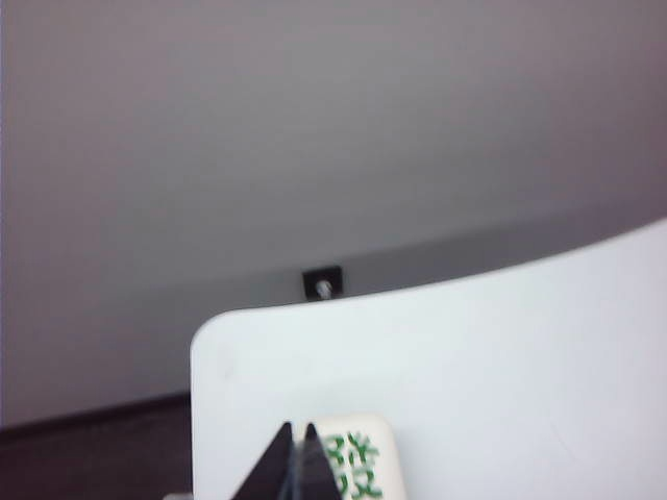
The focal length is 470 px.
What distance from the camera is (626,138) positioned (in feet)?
3.122

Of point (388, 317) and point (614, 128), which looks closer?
point (388, 317)

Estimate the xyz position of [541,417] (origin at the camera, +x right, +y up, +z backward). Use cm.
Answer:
(19.5, -16.2, -46.5)

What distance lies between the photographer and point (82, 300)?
0.905m

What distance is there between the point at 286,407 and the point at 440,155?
572mm

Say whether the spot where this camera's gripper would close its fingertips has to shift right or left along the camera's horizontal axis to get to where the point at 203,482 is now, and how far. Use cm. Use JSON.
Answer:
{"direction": "left", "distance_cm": 11.5}

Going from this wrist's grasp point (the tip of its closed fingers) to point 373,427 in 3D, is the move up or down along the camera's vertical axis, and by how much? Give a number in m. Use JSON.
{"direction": "down", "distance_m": 0.107}

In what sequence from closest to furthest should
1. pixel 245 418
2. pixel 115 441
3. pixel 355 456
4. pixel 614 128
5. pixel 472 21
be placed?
pixel 355 456
pixel 245 418
pixel 472 21
pixel 614 128
pixel 115 441

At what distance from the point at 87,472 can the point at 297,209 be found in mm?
797

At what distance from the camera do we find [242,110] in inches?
28.79

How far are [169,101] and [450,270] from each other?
691 millimetres

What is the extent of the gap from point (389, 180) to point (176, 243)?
1.342ft

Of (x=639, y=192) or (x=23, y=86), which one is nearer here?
(x=23, y=86)

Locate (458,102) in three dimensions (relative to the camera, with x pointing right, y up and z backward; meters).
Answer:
(0.197, 0.254, -0.810)

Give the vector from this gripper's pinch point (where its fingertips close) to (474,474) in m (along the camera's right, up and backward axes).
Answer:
(0.128, -0.162, -0.332)

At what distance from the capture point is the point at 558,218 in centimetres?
106.4

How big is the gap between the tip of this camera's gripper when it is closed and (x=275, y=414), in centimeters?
40.2

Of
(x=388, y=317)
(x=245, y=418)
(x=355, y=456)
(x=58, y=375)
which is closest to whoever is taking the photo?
(x=355, y=456)

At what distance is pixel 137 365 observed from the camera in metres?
1.063

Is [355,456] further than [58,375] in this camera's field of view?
No

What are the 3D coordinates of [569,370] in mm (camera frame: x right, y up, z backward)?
(240, -126, -502)

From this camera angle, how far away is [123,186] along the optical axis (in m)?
0.770

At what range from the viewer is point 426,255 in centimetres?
104.1

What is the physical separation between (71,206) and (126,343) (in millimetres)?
360

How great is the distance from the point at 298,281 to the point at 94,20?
58.2 cm

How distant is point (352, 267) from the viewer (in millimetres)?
1013

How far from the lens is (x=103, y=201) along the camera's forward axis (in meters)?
0.778
